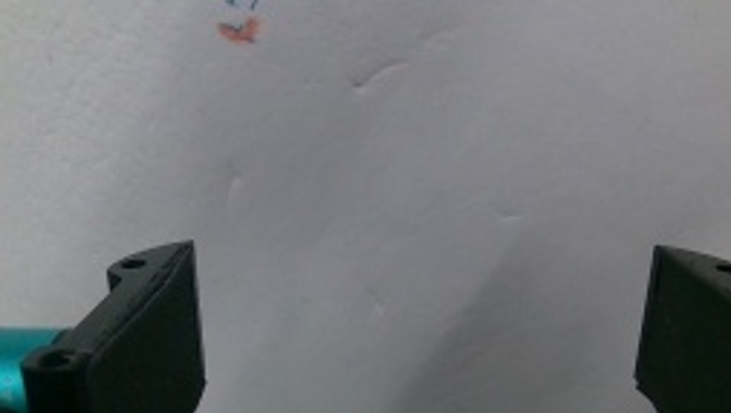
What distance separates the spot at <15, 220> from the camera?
approx. 6.3 inches
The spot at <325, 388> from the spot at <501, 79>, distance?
approx. 3.3 inches
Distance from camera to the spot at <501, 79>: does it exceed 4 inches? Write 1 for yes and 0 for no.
1
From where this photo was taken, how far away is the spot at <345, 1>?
approx. 5.4 inches
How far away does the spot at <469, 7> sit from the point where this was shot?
approx. 5.3 inches
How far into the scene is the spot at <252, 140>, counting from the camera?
approx. 5.7 inches
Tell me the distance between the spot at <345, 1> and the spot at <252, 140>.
approx. 1.4 inches
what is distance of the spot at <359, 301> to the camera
approx. 5.8 inches
